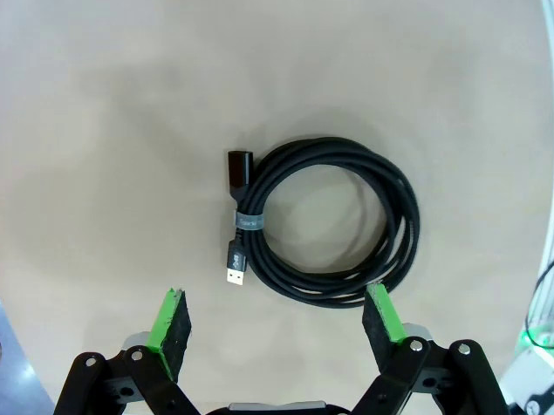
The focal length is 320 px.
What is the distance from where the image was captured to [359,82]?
0.660 feet

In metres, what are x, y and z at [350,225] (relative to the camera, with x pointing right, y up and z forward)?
(0.054, -0.013, 0.227)

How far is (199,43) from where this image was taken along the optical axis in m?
0.194

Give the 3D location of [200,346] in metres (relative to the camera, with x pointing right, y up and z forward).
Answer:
(-0.068, -0.124, 0.258)

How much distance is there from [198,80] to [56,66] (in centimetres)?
12.9

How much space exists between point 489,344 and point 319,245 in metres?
0.233

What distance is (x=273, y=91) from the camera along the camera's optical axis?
203 mm

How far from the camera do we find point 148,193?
0.728ft

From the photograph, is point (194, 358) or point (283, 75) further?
point (194, 358)

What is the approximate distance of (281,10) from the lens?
18.8 cm

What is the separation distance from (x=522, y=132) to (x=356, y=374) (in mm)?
267

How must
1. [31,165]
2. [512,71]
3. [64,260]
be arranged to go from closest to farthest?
1. [512,71]
2. [31,165]
3. [64,260]

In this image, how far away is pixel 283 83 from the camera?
0.202 meters

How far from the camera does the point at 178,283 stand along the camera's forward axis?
0.792ft

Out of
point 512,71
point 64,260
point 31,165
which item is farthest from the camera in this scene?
point 64,260

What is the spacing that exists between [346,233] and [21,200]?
288 mm

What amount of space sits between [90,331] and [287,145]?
257 millimetres

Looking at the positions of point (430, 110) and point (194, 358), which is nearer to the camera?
point (430, 110)

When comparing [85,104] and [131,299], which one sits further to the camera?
[131,299]

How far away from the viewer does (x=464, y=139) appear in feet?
0.688

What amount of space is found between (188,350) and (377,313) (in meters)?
0.206

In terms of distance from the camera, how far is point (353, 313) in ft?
0.812

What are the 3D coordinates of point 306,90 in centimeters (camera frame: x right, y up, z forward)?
(2.0, 7.9, 20.3)
